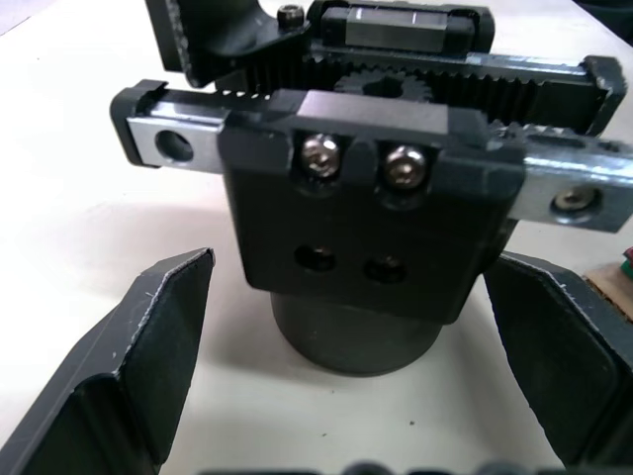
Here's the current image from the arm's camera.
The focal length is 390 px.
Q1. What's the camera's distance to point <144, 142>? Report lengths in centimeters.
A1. 6.9 cm.

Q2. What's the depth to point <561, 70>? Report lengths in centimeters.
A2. 6.8 cm.

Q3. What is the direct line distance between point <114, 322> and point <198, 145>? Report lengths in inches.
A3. 1.3 in.

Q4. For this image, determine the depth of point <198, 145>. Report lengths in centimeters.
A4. 6.7 cm.

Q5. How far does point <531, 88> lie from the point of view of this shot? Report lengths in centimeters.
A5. 6.8 cm.

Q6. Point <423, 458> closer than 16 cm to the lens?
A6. Yes.

